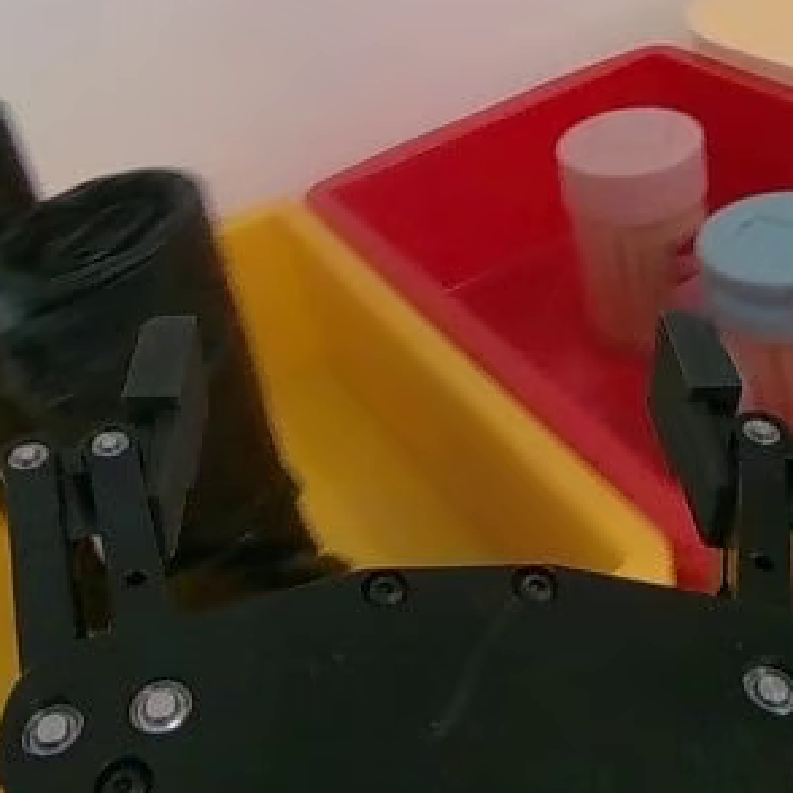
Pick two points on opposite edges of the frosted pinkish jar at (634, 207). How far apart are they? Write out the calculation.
Real size ≈ 8.9 cm
Opposite edges: (627, 108), (646, 353)
Size in pixels = √((646 − 627)² + (353 − 108)²) = 246 px
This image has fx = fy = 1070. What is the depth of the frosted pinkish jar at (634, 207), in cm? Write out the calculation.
Distance = focal length × real size ÷ size in pixels = 1070 × 8.9 ÷ 246 = 38.7 cm
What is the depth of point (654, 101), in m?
0.470
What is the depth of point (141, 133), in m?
0.460
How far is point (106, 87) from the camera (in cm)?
44.6
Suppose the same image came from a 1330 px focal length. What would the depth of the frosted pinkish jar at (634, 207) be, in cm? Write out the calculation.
Distance = focal length × real size ÷ size in pixels = 1330 × 8.9 ÷ 246 = 48.1 cm
